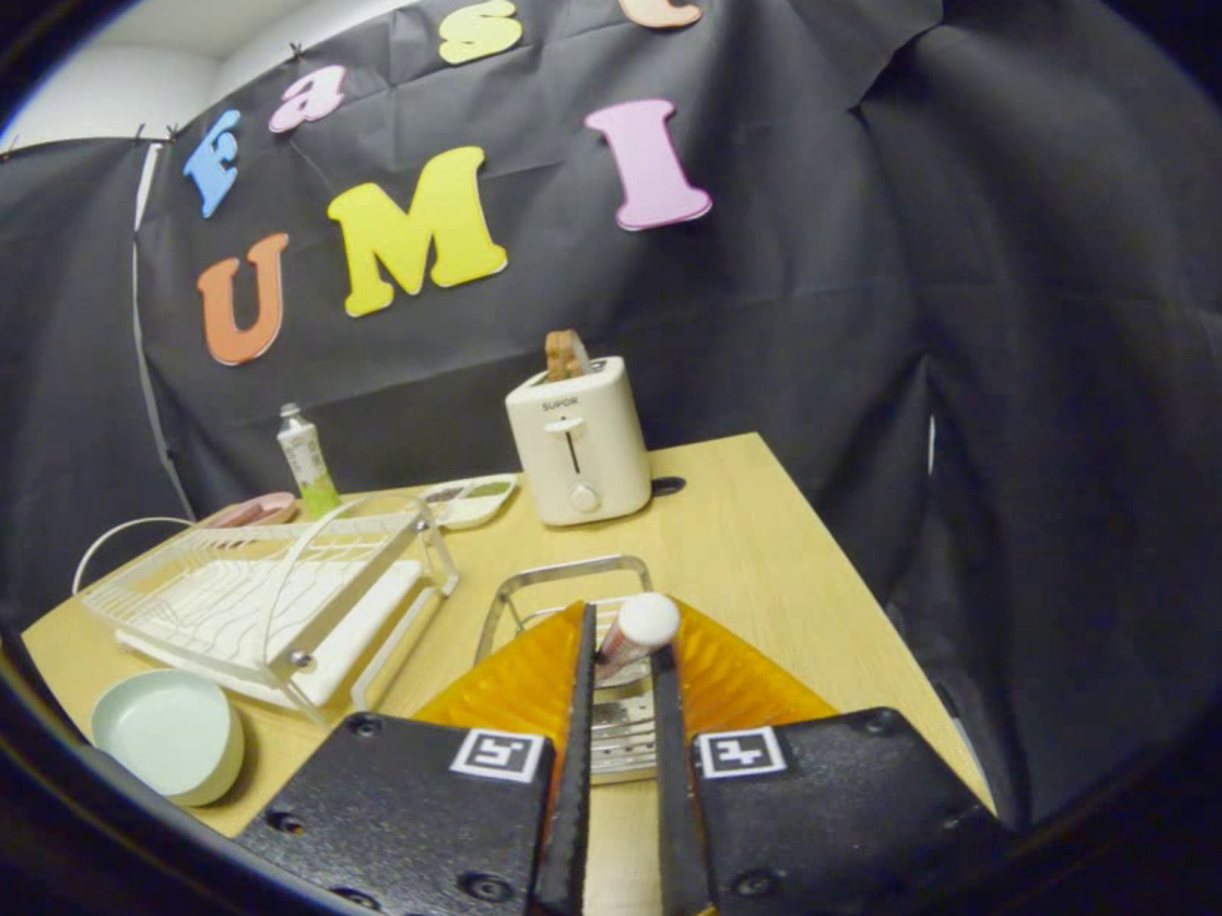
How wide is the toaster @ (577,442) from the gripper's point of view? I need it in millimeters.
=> 122 mm
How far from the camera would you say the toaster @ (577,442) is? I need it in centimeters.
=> 45.9 cm
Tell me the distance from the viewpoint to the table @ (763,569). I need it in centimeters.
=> 32.6 cm
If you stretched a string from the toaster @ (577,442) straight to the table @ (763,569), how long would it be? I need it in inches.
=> 8.8 in
